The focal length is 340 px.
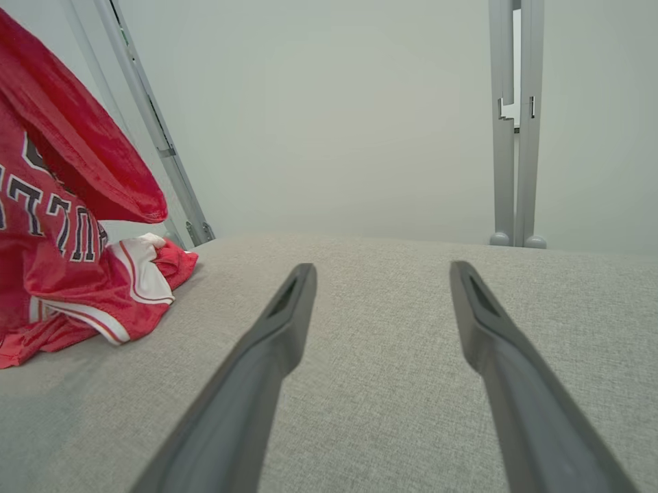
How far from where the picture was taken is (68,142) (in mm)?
358

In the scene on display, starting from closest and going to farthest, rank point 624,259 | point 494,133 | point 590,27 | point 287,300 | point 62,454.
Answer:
1. point 287,300
2. point 62,454
3. point 624,259
4. point 590,27
5. point 494,133

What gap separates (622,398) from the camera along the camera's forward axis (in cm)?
18.5

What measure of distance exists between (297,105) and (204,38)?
311 mm

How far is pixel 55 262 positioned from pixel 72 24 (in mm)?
892

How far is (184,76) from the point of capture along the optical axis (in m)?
0.979

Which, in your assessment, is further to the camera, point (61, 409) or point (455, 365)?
point (61, 409)

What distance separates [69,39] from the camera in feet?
3.005

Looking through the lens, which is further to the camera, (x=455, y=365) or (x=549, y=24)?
(x=549, y=24)

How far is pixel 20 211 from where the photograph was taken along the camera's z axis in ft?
1.128

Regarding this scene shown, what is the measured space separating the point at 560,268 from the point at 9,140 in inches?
21.27

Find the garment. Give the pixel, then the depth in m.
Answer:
(36, 225), 0.355 m

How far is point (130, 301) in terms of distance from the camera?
1.365 ft

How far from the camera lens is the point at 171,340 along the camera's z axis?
1.228 feet

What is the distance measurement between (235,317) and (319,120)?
0.572m

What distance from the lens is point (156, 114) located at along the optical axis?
111.1 centimetres

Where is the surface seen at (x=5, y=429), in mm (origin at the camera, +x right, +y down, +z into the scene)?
(-300, 170, 332)

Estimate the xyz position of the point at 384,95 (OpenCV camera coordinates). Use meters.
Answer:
(0.116, -0.313, 0.687)
